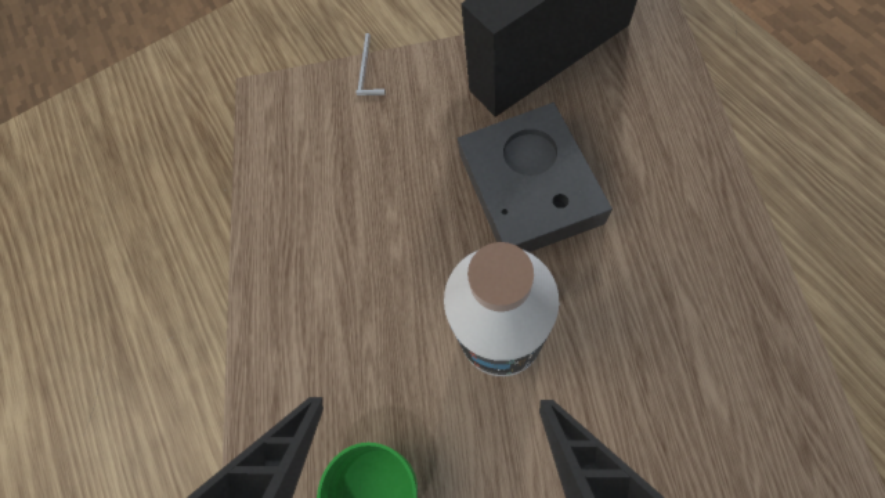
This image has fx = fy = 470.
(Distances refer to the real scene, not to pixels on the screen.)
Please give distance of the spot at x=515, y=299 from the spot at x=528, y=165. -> 20.0 centimetres
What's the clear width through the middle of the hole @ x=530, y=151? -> 4.3 centimetres
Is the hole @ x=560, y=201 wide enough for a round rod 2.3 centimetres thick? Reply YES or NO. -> NO
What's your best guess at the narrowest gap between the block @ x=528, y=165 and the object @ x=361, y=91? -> 10.0 centimetres
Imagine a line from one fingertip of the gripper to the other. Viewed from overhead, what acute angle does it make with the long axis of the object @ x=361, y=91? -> 87°
